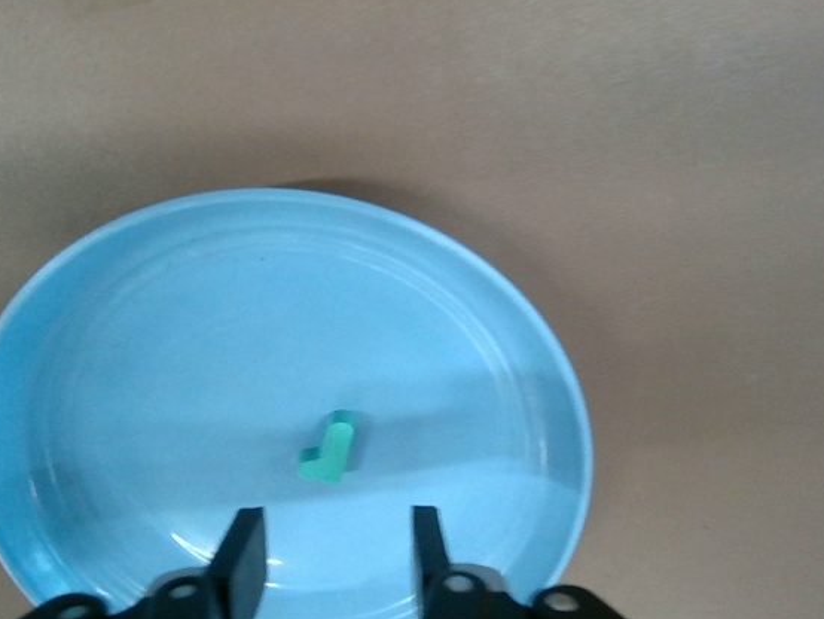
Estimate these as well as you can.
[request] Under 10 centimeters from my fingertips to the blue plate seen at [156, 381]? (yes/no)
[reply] Yes
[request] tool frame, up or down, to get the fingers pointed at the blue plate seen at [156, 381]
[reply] Up
